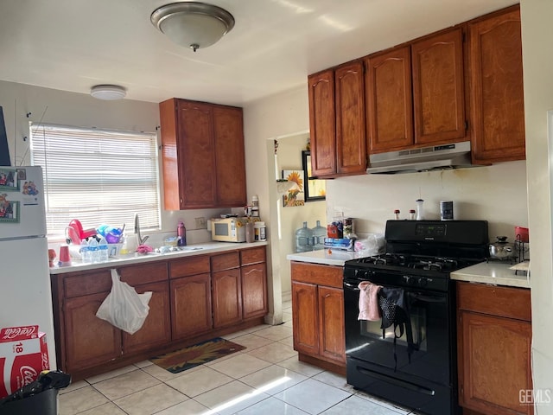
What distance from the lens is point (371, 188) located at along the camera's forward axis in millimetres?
3430

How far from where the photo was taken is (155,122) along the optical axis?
13.9 ft

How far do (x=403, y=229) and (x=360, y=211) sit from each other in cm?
47

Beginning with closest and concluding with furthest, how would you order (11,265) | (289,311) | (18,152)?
(11,265) < (18,152) < (289,311)

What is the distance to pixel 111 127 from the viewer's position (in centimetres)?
391

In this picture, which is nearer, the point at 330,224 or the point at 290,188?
the point at 330,224

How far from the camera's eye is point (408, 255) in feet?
9.82

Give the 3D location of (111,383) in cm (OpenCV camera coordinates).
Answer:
(-125, 133, 313)

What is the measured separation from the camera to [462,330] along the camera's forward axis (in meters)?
2.34

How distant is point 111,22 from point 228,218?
2.35 m

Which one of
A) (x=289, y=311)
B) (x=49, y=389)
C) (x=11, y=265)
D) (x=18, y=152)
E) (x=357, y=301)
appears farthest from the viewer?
(x=289, y=311)

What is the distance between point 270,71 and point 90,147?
1.80 meters

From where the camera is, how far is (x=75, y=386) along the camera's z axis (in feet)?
10.2

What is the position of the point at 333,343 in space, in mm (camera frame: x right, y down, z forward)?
(420, 996, 3039)

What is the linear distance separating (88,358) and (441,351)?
255cm

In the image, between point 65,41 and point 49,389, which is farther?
point 65,41

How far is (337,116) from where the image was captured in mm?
3287

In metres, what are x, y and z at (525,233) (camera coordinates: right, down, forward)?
(1.50, 0.16, 2.50)

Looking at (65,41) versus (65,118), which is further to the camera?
(65,118)

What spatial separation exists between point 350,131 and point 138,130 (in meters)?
2.13

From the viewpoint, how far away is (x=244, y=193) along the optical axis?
15.2 ft

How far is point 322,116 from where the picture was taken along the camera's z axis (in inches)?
133

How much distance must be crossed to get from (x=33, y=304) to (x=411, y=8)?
274cm
